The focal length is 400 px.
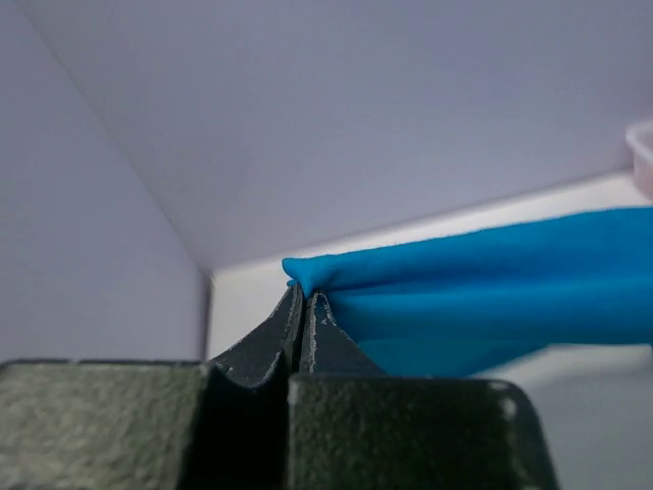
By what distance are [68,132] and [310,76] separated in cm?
33.2

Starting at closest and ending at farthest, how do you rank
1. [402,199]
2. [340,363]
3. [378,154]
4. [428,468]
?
[428,468] → [340,363] → [378,154] → [402,199]

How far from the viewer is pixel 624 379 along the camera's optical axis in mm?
530

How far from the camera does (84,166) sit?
1.703 feet

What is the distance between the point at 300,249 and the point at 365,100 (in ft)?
1.025

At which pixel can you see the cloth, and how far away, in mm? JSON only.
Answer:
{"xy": [490, 276], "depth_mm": 164}

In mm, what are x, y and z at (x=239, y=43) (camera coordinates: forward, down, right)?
(533, -274, -115)

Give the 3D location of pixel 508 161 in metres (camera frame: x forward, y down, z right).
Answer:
(0.759, -0.164, 0.351)

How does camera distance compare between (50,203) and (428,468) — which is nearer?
(428,468)

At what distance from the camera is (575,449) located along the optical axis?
0.491 m

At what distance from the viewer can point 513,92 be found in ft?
2.121

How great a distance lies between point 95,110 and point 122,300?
11.00 inches

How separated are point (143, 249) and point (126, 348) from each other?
0.171 metres

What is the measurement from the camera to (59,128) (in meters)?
0.489

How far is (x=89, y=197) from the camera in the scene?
1.687 ft

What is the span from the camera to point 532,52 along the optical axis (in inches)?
23.63

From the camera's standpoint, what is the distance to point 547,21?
1.868ft

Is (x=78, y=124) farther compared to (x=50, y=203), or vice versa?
(x=78, y=124)
